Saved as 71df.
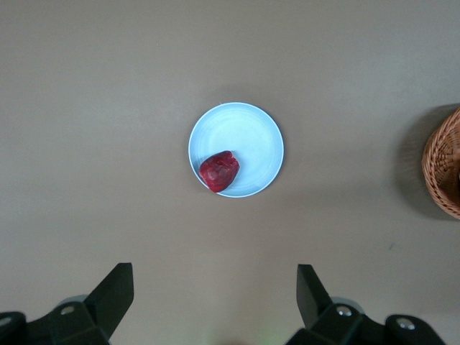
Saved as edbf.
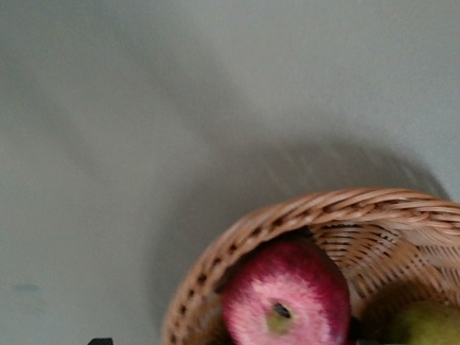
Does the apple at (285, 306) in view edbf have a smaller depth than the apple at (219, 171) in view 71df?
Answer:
Yep.
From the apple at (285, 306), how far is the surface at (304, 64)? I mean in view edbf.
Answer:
6 in.
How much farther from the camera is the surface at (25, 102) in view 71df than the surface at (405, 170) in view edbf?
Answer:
14 in.
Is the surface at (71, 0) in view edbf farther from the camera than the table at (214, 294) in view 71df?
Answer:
Nope.
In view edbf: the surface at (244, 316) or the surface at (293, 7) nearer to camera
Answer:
The surface at (244, 316).
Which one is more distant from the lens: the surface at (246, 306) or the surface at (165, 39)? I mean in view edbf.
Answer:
The surface at (165, 39).
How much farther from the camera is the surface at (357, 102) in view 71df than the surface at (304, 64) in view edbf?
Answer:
12 in.
